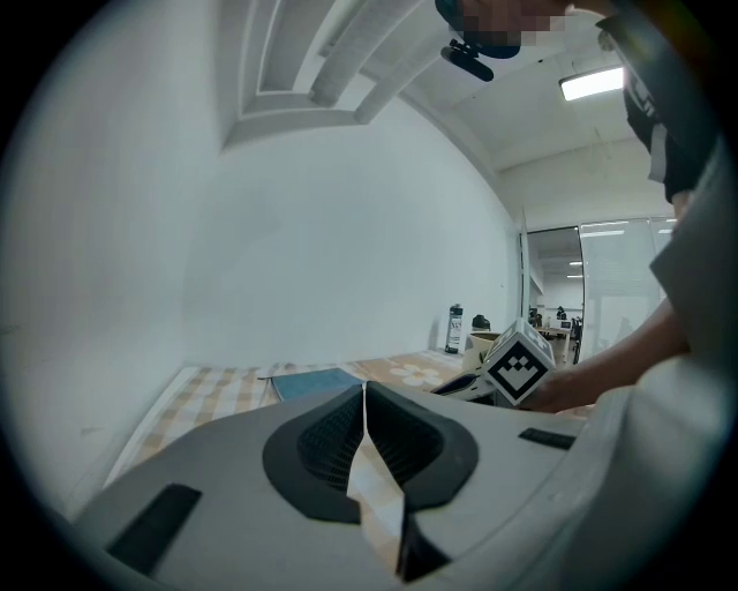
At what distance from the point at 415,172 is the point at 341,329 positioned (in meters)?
0.915

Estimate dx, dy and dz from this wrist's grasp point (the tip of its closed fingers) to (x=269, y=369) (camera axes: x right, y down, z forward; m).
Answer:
(-0.296, 0.163, 0.331)

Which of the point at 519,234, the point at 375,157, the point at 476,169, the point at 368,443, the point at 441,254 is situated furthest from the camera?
the point at 519,234

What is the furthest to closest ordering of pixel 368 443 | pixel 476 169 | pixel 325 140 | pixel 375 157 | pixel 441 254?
pixel 476 169
pixel 441 254
pixel 375 157
pixel 325 140
pixel 368 443

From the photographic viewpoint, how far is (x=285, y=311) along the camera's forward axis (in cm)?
52.1

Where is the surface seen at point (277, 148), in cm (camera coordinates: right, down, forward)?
(-32.6, -52.6, 46.8)

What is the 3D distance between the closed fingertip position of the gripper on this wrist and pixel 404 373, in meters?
0.523

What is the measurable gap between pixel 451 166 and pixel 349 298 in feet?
4.166

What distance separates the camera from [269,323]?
0.494 meters

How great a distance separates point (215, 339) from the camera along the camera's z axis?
403 mm

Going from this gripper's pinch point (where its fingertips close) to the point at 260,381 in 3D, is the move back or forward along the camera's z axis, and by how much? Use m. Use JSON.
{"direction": "forward", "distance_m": 0.274}

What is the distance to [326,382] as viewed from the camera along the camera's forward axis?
0.429 metres

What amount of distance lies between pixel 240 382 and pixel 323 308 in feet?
1.109

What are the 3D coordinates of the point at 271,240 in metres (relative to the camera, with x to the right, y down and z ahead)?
(-0.304, -0.172, 0.491)

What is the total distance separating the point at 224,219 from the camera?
0.407m

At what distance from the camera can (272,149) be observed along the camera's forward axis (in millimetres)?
459

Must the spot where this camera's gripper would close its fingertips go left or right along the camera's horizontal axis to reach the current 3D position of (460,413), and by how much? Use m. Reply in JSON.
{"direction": "right", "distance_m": 0.029}

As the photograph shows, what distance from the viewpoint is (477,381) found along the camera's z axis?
0.209m

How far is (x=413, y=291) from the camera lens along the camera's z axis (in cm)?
82.7

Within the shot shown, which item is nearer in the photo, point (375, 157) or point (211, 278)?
point (211, 278)

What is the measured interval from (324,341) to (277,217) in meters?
0.446

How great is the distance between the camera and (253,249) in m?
0.462

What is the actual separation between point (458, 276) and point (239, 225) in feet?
3.834

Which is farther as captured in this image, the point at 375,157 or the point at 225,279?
the point at 375,157

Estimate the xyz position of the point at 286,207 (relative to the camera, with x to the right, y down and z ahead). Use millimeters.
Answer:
(-272, -292, 508)

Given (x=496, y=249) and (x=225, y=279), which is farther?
(x=496, y=249)

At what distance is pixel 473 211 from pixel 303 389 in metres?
1.606
